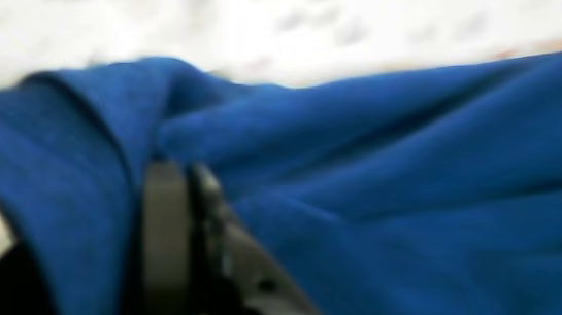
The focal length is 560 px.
Q: What's the distance to the point at (x=296, y=23) from the camera position (inches)?
A: Maybe 9.5 in.
Q: If I'm looking through this camera, how far away is the point at (x=448, y=241) (inches)?
A: The camera is 7.9 in from the point at (x=448, y=241).
Q: I'd like the distance from the camera to the point at (x=339, y=261). Measure in inches.
A: The point at (x=339, y=261) sits about 7.4 in away.
Q: The t-shirt at (x=501, y=268) is how far from the camera (inches)?
A: The camera is 8.0 in from the t-shirt at (x=501, y=268).
Q: Is the point at (x=394, y=248) at less than 5.5 in from the camera? True or false?
A: False.
Q: Along the viewing direction, how far away is the point at (x=477, y=164) (inches)?
A: It's roughly 8.0 in from the lens.
